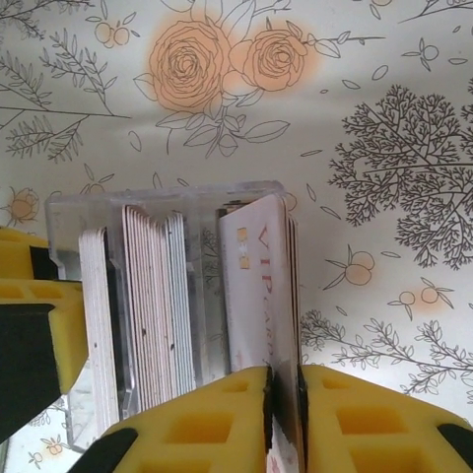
shift to point the gripper at the white card @ [253, 286]:
left 0.8 centimeters and up 1.8 centimeters
TCP to the white card @ [253, 286] along tool axis:
1.6 centimeters
